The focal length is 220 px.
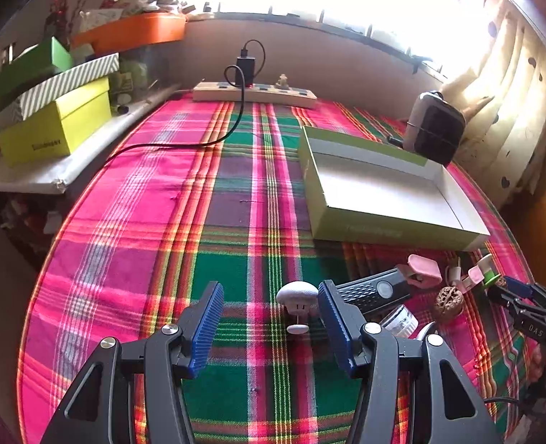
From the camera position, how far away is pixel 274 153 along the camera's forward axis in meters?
0.26

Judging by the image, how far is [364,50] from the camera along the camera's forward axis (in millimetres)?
442

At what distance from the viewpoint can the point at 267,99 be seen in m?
0.40

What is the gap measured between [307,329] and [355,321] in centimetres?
5.3

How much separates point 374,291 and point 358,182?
0.15 metres

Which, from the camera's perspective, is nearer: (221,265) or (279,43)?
(221,265)

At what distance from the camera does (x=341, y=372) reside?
0.11 metres

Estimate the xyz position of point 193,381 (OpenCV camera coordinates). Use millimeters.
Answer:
(-45, 89, 95)

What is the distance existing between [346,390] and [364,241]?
0.385ft

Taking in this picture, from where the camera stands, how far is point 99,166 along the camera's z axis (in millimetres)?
208

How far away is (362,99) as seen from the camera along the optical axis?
1.784 feet

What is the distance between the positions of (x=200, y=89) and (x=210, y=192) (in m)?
0.31

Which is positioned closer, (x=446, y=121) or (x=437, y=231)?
(x=437, y=231)

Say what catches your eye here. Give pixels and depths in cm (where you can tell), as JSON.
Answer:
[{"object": "power strip", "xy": [254, 93], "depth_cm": 39.1}, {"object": "black cable", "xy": [169, 147]}]

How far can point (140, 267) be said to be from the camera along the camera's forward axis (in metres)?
0.14

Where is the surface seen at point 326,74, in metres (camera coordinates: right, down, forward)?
(0.150, -0.410, 0.505)

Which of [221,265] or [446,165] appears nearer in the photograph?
[221,265]

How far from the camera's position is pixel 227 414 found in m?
0.09
